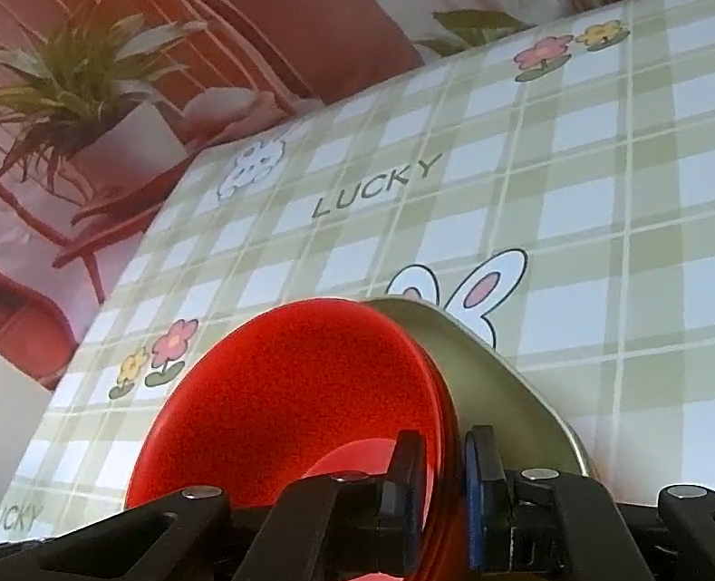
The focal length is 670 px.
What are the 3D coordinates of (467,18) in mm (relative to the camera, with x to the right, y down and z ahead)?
(85, -220, 513)

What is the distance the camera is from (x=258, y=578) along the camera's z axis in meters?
0.069

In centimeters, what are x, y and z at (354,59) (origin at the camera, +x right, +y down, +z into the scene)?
(-0.6, -20.2, 57.1)

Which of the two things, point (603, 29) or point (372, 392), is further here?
point (603, 29)

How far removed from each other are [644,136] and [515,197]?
70mm

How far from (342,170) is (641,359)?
0.277 metres

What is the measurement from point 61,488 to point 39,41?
42.3cm

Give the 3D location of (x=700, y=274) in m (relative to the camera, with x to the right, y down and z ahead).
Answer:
(0.125, -0.006, 0.225)

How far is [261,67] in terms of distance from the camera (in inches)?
23.48

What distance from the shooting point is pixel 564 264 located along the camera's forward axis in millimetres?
273

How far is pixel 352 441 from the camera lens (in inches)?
7.88

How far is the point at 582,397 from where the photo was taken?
0.225 meters

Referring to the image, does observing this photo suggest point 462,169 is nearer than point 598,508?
No

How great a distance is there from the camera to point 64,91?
63.2 cm

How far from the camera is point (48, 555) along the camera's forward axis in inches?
2.83

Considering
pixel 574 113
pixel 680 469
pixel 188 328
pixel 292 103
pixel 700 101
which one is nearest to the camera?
pixel 680 469

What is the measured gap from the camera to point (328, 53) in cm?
57.1

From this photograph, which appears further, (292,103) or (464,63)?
(292,103)

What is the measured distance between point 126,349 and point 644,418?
0.371 meters

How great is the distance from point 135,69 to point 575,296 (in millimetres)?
510

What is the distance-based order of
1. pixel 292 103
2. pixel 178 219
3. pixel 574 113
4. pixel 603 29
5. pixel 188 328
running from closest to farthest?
pixel 574 113, pixel 603 29, pixel 188 328, pixel 178 219, pixel 292 103

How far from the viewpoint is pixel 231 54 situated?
587mm

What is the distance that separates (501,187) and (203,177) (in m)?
0.361
